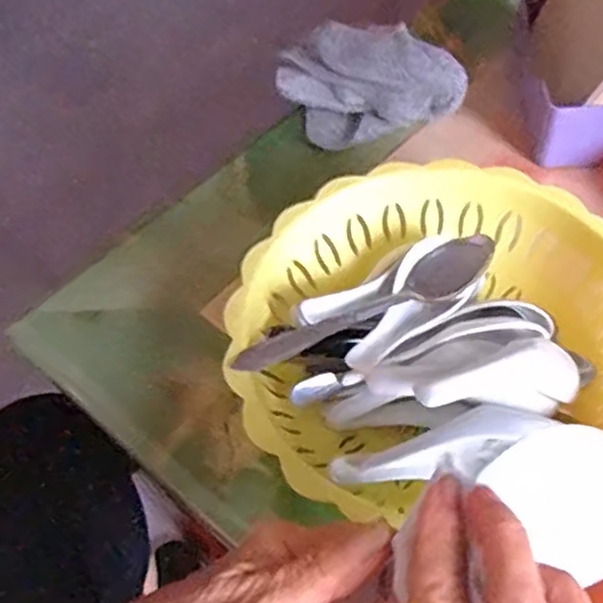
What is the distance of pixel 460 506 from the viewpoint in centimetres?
25.7

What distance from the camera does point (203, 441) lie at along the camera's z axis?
450mm

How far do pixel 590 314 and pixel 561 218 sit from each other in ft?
0.214

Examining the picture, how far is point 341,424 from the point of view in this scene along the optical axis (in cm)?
41.3

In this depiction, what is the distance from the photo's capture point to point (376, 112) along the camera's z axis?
57.5 cm

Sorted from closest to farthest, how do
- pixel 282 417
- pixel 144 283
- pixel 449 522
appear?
pixel 449 522 → pixel 282 417 → pixel 144 283

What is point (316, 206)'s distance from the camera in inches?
18.37

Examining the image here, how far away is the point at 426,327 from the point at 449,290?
0.099ft

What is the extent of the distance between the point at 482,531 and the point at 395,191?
0.285 m

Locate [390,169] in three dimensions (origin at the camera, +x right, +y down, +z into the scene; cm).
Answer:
(6.0, -8.7, 48.2)

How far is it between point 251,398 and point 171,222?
21.4 centimetres

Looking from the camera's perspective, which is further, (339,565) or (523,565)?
(339,565)

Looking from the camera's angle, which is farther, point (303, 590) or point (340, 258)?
point (340, 258)

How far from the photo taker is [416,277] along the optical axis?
45.0 centimetres

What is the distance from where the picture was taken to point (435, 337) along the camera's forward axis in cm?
42.4

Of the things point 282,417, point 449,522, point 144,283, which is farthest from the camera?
point 144,283

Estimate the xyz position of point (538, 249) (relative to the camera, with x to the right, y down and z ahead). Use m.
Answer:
(0.158, -0.034, 0.470)

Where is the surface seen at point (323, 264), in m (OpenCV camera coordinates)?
(0.016, -0.023, 0.478)

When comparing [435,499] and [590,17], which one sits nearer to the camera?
[435,499]

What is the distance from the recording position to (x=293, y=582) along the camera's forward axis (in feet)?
0.850

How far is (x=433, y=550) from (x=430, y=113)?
1.370 ft

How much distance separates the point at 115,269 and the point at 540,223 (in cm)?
30.0

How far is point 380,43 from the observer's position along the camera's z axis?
566 mm
